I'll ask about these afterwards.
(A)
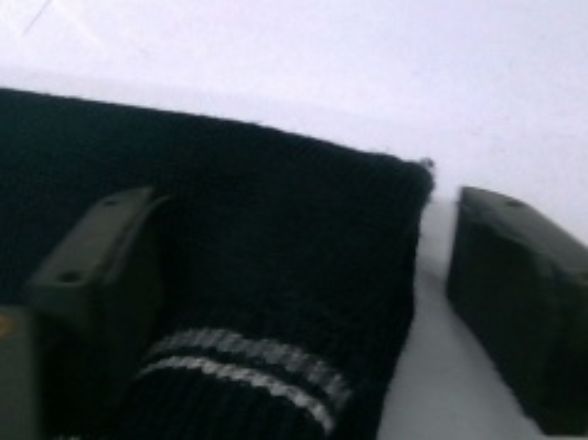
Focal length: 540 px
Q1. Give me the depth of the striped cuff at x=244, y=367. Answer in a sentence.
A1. The depth is 77 mm.

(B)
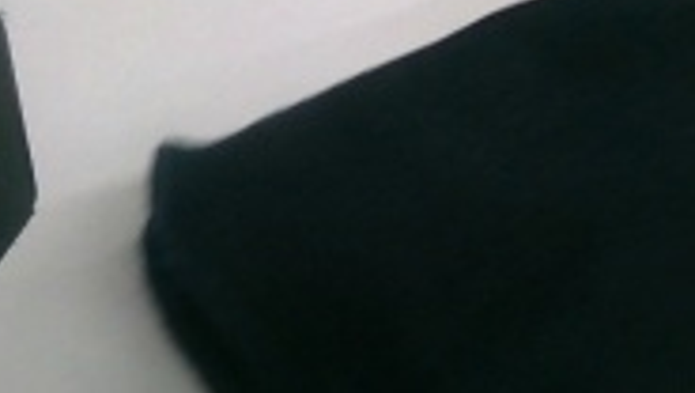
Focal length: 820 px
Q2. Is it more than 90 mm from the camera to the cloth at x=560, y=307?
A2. Yes.

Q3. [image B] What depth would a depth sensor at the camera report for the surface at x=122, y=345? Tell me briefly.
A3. Close to 162 mm.

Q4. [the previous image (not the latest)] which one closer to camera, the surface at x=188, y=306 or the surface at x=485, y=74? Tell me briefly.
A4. Looks like the surface at x=188, y=306.

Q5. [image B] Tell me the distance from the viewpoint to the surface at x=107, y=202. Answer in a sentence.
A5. The depth is 176 mm.

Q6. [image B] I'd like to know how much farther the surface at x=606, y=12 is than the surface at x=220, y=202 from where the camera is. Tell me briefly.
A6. Estimated 53 mm.

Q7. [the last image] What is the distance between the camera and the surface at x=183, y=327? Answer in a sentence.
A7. It's roughly 165 mm from the lens.

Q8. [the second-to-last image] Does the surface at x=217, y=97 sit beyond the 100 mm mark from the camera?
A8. Yes.

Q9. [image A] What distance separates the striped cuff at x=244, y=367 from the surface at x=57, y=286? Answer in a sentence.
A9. It's about 28 mm.

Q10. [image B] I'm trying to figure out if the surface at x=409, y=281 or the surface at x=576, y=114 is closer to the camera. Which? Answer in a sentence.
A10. The surface at x=409, y=281 sits closer.

